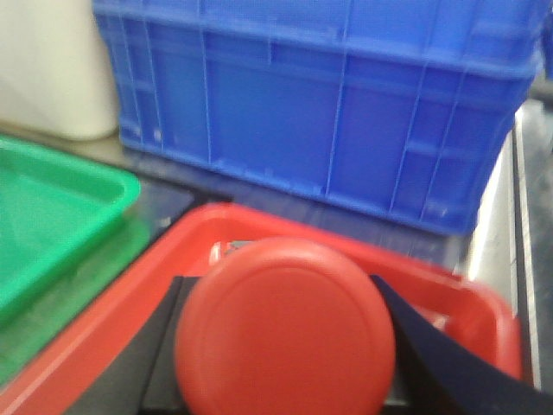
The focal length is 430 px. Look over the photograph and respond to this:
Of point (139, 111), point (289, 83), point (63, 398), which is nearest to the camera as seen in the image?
point (63, 398)

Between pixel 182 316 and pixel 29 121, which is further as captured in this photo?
pixel 29 121

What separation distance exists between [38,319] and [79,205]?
0.452ft

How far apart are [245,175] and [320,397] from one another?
397 millimetres

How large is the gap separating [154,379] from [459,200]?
358 millimetres

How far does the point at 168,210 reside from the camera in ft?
1.39

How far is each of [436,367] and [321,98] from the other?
1.090 feet

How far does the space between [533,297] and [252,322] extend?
1.028ft

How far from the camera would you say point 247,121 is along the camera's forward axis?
434 millimetres

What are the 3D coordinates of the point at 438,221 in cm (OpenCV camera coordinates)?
(15.2, 2.5, 39.9)

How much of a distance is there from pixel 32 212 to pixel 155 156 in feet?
0.48

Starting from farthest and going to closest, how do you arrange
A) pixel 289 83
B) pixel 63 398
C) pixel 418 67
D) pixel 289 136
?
1. pixel 289 136
2. pixel 289 83
3. pixel 418 67
4. pixel 63 398

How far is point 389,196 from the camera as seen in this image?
40.9 centimetres

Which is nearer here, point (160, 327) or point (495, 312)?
point (160, 327)

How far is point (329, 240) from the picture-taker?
1.137ft

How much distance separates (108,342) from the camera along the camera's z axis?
284mm

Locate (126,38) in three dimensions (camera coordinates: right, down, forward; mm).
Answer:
(-152, -160, 441)

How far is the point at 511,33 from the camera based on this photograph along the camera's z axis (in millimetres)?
303

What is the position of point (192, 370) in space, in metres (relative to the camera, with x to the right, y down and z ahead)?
(-0.014, 0.031, 0.075)

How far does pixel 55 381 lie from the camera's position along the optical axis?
9.86 inches

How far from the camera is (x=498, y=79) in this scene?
0.32 metres

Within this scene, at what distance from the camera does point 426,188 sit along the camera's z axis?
388 millimetres
